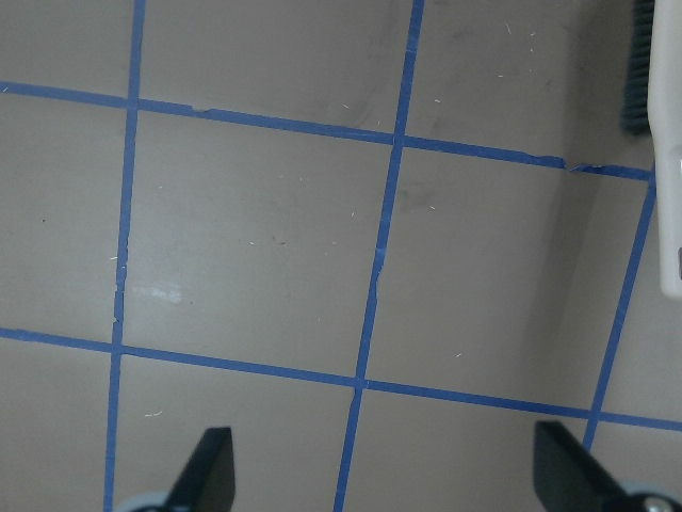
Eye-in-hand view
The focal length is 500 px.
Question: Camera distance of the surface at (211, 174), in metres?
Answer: about 0.459 m

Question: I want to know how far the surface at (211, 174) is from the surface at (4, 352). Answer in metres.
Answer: about 0.284 m

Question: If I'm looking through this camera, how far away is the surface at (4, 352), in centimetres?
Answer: about 49.9 cm

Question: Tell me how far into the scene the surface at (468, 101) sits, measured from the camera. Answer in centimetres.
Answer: about 44.0 cm

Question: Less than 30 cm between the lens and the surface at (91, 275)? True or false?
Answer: false

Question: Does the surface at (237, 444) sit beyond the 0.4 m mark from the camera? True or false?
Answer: true

